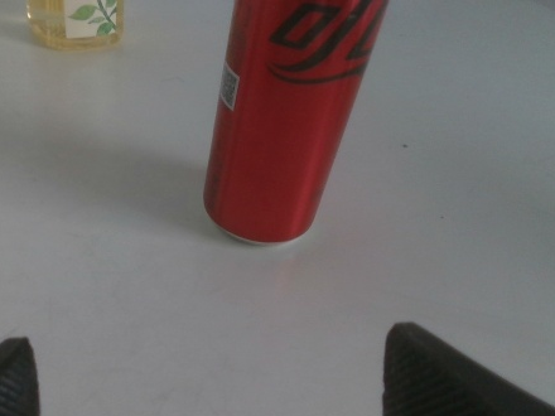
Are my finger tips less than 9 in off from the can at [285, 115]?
Yes
